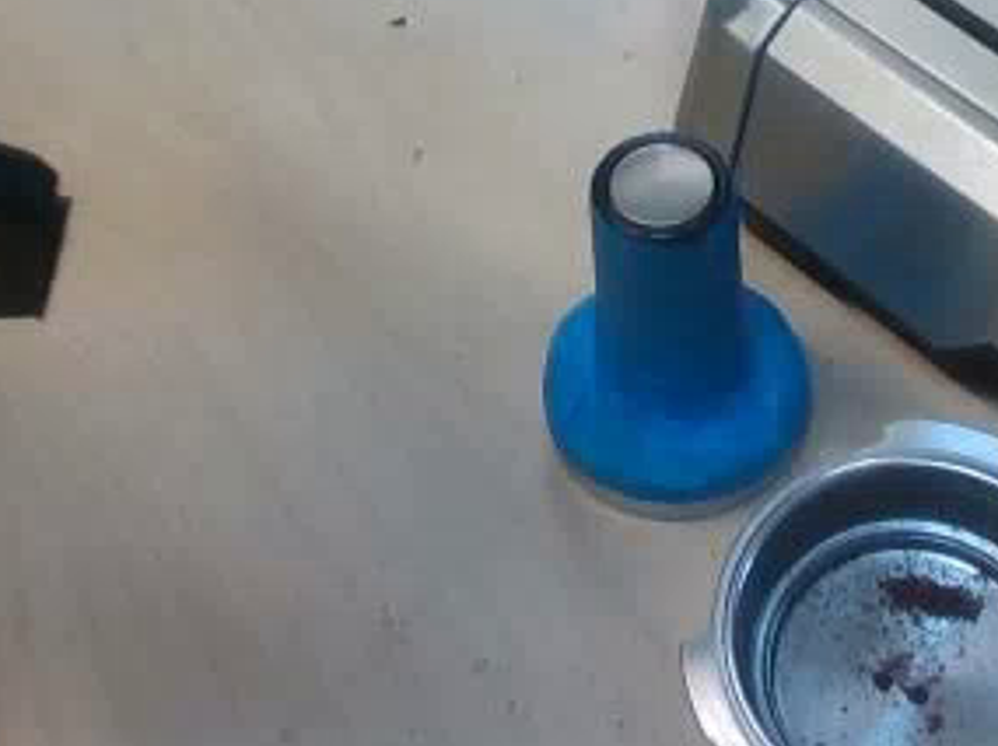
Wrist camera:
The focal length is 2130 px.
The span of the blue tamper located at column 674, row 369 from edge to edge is 4 cm.
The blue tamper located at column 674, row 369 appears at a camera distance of 38 cm.
